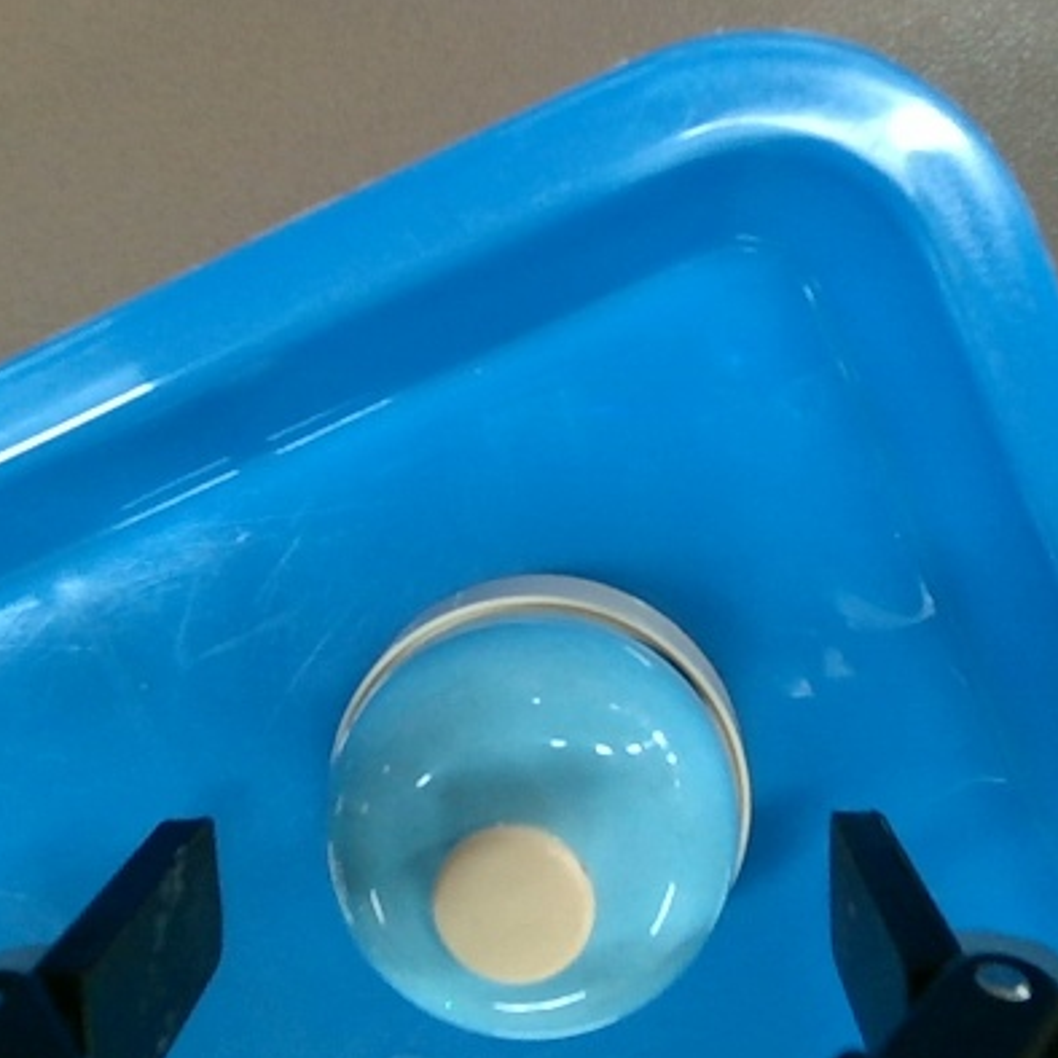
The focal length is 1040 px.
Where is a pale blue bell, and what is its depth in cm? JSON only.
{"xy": [533, 806], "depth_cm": 13.1}
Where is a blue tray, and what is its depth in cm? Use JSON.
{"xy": [76, 533], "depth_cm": 16.5}
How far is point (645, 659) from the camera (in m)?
0.14
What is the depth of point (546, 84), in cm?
16.1
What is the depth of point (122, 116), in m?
0.17
